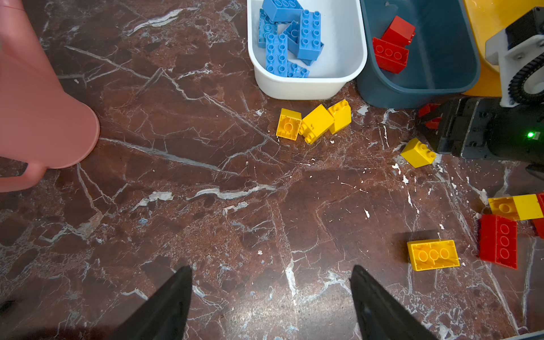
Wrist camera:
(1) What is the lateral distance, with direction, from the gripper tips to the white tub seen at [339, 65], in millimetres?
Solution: 114 mm to the right.
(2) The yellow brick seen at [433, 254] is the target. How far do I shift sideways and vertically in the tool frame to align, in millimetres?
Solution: 224 mm to the right and 127 mm down.
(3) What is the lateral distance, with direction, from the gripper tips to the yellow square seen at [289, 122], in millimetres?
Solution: 29 mm to the right.
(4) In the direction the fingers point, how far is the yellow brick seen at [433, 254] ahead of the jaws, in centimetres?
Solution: 12.0 cm.
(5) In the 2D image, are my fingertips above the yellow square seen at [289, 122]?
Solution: No.
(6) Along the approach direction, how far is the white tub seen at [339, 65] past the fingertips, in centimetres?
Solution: 29.2 cm.
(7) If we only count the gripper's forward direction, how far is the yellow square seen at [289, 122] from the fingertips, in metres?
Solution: 0.214 m.
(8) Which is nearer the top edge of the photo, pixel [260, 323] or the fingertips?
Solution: The fingertips.
